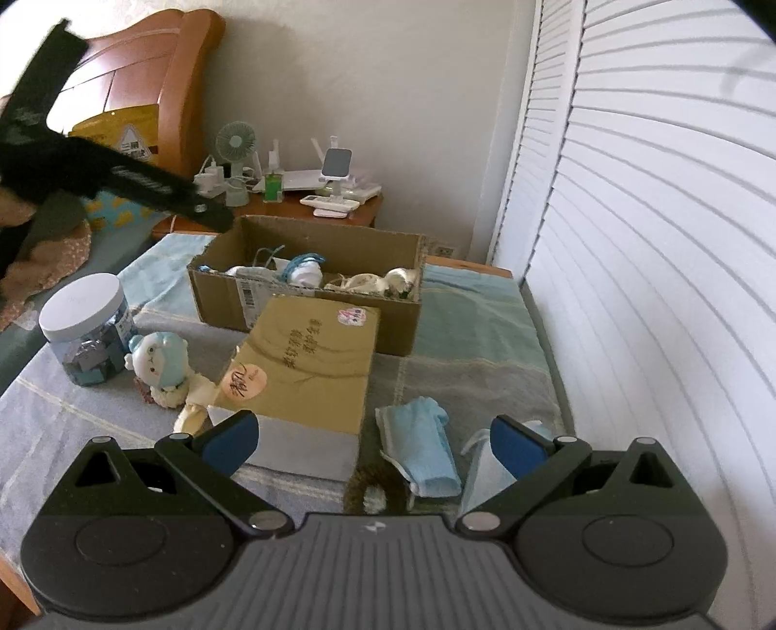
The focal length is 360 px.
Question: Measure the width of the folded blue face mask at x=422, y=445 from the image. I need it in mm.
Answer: About 45 millimetres.

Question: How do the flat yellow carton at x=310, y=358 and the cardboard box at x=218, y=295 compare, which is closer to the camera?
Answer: The flat yellow carton.

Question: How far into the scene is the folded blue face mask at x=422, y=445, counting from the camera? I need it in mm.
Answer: About 222 millimetres.

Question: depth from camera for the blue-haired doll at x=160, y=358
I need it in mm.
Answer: About 242 millimetres.

